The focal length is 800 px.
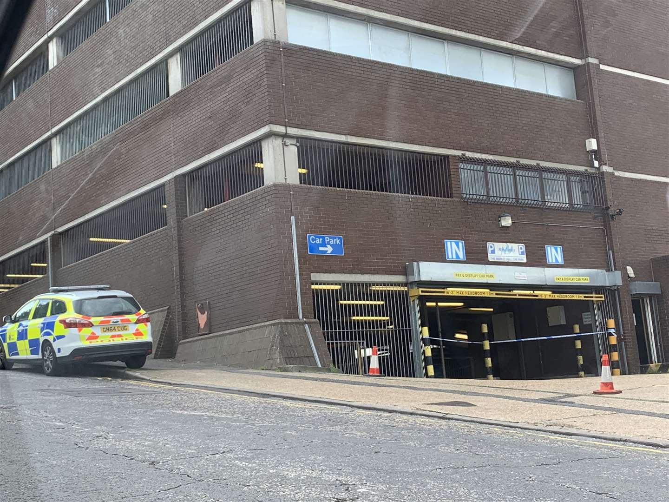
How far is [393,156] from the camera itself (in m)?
21.2

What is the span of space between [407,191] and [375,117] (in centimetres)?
217

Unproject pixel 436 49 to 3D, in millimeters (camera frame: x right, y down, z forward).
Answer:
(2874, -5715, 22656)

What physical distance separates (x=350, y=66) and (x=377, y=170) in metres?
2.72

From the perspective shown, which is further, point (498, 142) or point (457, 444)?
point (498, 142)

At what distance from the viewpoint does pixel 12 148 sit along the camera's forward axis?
3020 centimetres

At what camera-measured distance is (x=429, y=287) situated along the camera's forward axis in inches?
804

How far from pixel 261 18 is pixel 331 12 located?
220cm

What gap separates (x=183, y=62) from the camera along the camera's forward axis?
22.2 meters

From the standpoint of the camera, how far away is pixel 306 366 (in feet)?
57.5

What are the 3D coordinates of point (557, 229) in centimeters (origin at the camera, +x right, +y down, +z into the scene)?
(661, -64, 2375)

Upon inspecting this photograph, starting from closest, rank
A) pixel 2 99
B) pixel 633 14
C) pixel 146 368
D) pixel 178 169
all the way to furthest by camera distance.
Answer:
1. pixel 2 99
2. pixel 146 368
3. pixel 178 169
4. pixel 633 14

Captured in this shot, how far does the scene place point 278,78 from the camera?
62.6 ft

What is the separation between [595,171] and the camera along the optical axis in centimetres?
2488

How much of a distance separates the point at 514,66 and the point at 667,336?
968cm

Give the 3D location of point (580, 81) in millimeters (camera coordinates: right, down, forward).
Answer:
(7887, -5444, 25656)

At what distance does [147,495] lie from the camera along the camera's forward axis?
19.6 ft

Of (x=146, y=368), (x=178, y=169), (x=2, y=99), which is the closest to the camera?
(x=2, y=99)

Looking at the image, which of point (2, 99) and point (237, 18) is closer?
point (2, 99)

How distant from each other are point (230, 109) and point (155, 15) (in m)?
5.39

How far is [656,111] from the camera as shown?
26938 millimetres

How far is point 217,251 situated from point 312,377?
591cm
